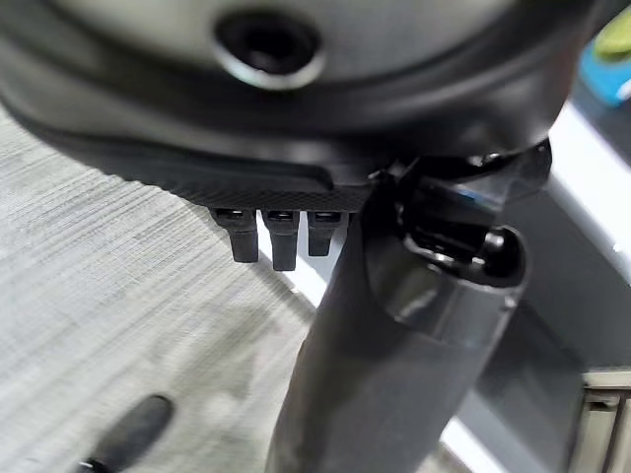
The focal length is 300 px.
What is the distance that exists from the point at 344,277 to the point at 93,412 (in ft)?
2.202

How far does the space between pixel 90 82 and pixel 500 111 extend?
67 mm

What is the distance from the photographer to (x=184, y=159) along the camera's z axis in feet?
0.197

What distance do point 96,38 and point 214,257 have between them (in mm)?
646

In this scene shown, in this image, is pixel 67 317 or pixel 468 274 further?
pixel 67 317

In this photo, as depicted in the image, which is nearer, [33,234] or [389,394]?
[389,394]

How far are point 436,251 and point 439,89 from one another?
0.030m

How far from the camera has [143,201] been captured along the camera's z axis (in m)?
0.637

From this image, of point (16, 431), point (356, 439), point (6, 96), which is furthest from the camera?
point (16, 431)

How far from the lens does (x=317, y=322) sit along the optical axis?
80 millimetres

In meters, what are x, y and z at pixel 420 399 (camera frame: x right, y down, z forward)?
(0.019, 0.033, 0.064)

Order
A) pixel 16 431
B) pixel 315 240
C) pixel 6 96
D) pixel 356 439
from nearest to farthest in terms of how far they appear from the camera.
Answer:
pixel 6 96, pixel 356 439, pixel 315 240, pixel 16 431

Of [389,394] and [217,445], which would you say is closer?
[389,394]

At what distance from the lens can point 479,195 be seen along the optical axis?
62 mm

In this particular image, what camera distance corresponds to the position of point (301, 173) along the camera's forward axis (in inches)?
2.52

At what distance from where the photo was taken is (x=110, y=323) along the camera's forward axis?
0.558m

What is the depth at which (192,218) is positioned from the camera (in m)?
0.658

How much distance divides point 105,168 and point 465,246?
0.255 ft

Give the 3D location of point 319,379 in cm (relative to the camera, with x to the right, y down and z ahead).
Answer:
(-0.3, 3.4, 7.6)

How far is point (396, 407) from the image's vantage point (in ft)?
0.218

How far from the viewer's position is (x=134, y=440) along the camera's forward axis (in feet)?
1.700

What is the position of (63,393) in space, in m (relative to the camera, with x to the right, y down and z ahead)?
(-0.461, 0.253, 0.511)

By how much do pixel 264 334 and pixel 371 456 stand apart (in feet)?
1.961
